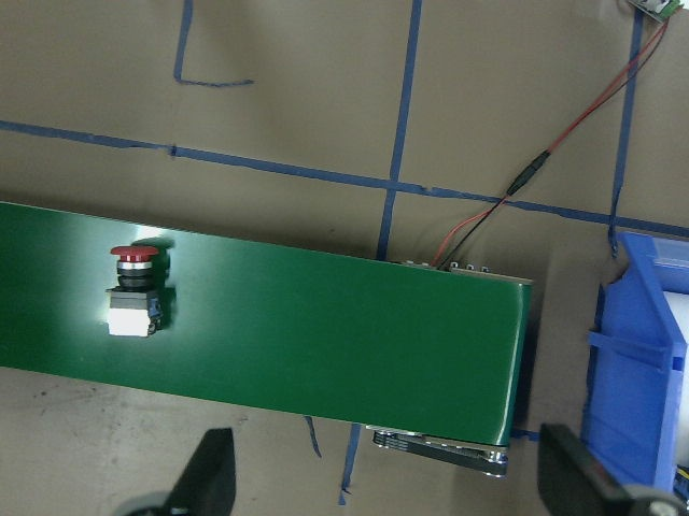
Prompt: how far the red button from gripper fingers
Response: 13.7 in

